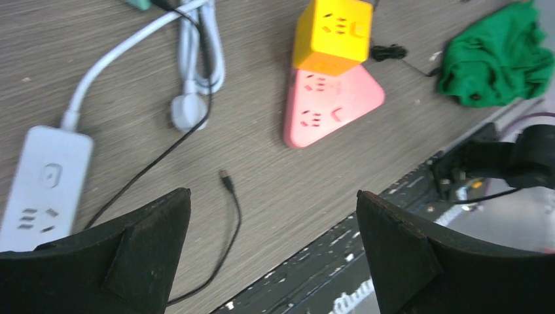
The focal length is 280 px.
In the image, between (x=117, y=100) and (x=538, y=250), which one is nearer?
(x=117, y=100)

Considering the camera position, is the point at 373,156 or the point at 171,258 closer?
the point at 171,258

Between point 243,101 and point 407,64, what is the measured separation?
280 millimetres

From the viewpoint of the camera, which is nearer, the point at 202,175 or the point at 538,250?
the point at 202,175

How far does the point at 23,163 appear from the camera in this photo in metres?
0.217

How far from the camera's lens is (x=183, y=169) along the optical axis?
0.976ft

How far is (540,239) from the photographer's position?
66.3cm

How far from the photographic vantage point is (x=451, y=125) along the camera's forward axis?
1.625ft

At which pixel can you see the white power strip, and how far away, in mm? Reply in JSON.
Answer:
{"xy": [39, 184], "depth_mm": 221}

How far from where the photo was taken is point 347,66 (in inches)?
11.61

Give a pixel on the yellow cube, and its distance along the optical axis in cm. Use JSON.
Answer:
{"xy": [333, 33], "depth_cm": 26.8}

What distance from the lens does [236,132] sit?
321 millimetres

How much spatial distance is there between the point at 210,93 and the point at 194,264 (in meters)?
0.183

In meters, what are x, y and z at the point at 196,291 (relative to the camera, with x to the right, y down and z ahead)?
(-0.088, 0.144, 0.305)

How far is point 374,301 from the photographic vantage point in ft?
1.398

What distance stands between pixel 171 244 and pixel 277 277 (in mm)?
263

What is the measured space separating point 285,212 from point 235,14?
240 mm

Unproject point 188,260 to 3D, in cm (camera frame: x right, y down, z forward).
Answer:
(-9.6, 10.9, 30.4)

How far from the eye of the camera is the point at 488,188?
1.808 ft
